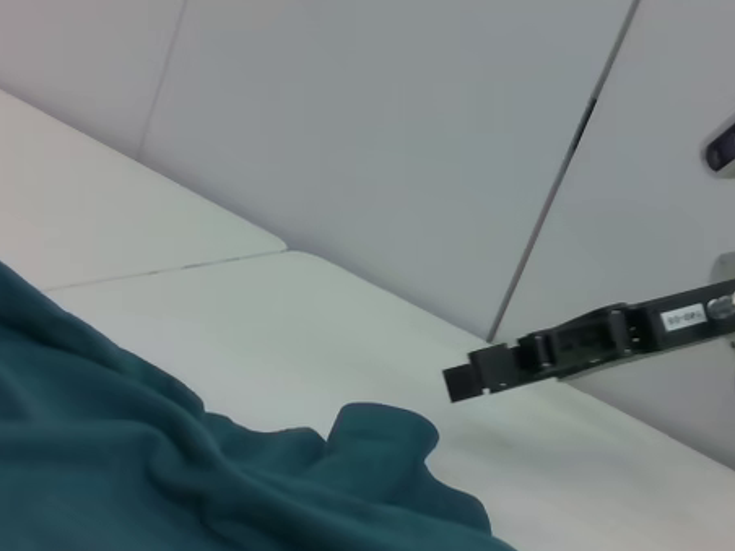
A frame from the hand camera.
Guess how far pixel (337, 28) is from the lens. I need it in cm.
85.3 centimeters
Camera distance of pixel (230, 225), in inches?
33.9 inches
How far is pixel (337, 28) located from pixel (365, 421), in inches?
18.6 inches
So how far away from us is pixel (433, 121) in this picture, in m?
0.827 meters
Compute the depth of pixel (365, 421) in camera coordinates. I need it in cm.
47.5 centimeters
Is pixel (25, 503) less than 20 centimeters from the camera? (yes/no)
No
